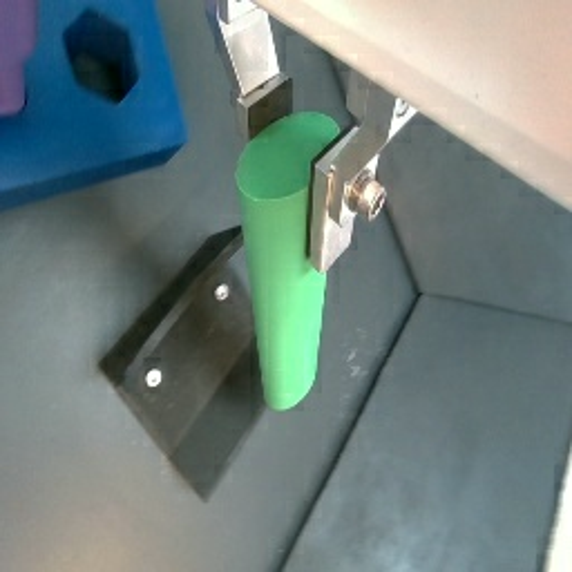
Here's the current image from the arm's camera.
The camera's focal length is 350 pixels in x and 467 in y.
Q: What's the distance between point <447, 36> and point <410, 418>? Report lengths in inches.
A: About 15.2 in.
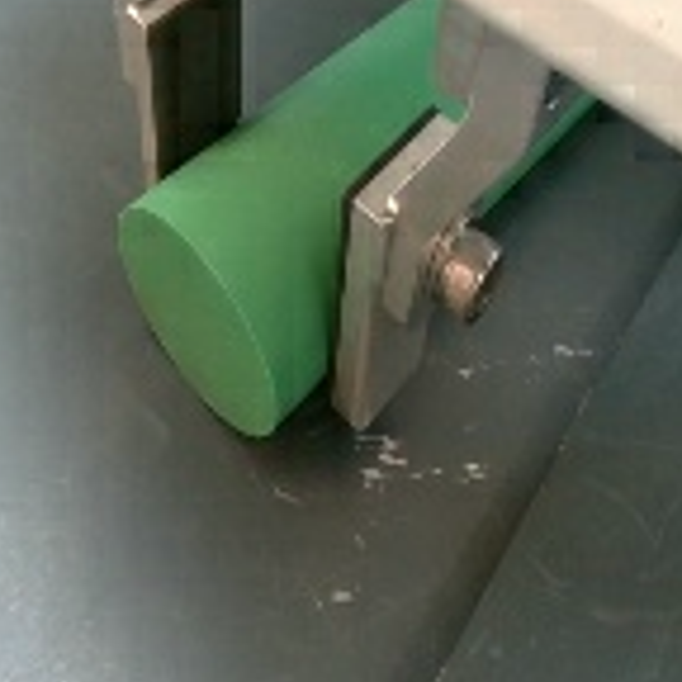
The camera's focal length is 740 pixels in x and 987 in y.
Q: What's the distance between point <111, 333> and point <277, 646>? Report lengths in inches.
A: About 2.3 in.
